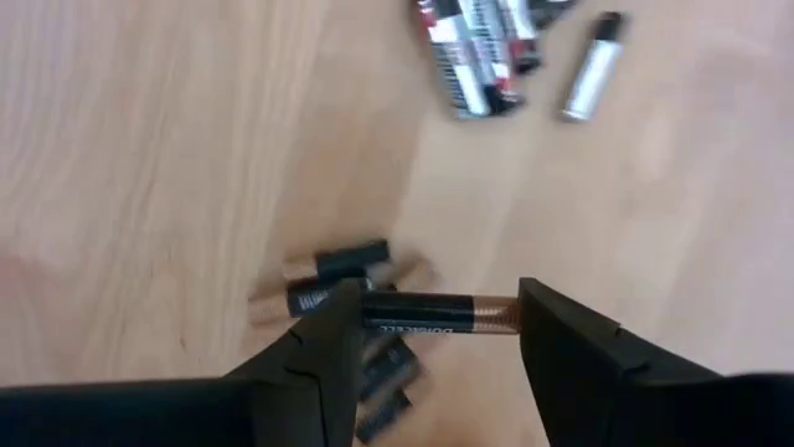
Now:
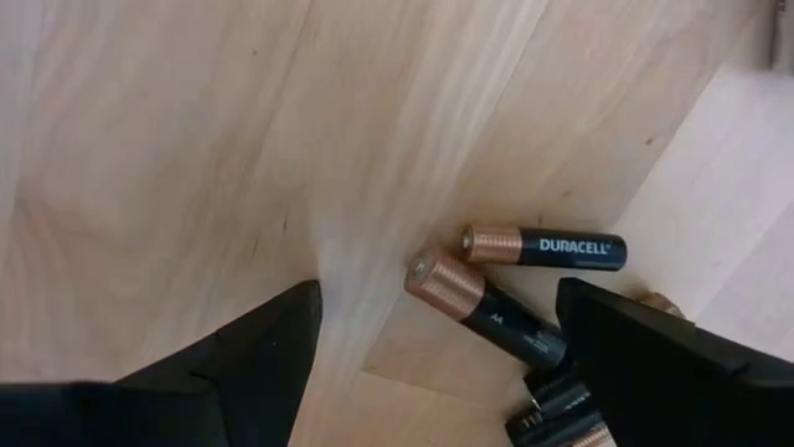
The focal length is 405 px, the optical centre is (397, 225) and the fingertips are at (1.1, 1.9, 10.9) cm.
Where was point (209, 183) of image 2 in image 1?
[116, 238]
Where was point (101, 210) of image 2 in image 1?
[52, 250]
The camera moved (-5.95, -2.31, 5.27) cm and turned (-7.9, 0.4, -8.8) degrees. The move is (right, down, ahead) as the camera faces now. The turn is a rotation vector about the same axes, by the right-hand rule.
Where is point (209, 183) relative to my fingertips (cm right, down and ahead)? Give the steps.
In image 1: (116, 238)
Lens distortion: small
Corrected for the turn = (116, 238) rotated by (7.9, -0.4, 8.8) degrees = (114, 138)
Disparity in x = 114 - 209 = -95 px
Pixels from centre = 114 - 397 = -283 px
Depth = (focal length * move right - pixels from centre * move ahead) / disparity = (405 * (-5.95) - (-283) * 5.27) / (-95) = (-2409.75 - (-1491.41)) / (-95) = -918.34 / (-95) = 9.7 cm
Right of the camera = (x - centre x) * depth / focal length = (209 - 397) * 9.7 / 405 = -4.5 cm
Down from the camera = (y - centre y) * depth / focal length = (183 - 225) * 9.7 / 405 = -1.0 cm
From the fingertips = (right, down, depth) - fingertips = (-4.5, -1.0, 9.7) - (1.1, 1.9, 10.9) = (-5.6, -2.9, -1.2) cm
Would the fingertips close on that exact spot? no
